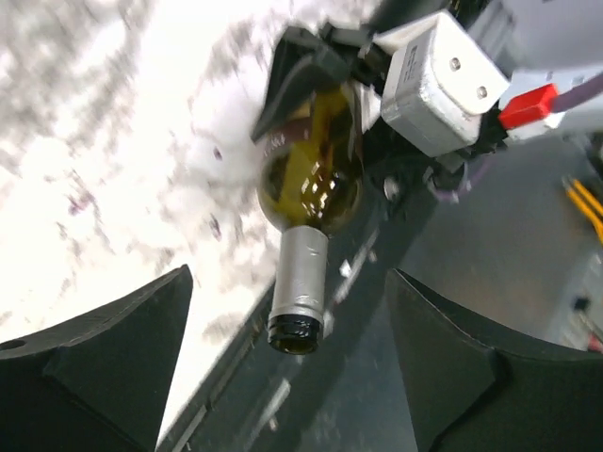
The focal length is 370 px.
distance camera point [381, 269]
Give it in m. Looks like 0.504 m.
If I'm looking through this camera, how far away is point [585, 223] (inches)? About 28.2 in from the camera.
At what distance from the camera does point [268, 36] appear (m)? Depth: 0.441 m.
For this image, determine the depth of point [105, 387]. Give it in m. Roughly 0.084 m.
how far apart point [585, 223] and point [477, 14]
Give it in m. It comes to 0.673 m.
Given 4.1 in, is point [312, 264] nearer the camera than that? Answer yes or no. no
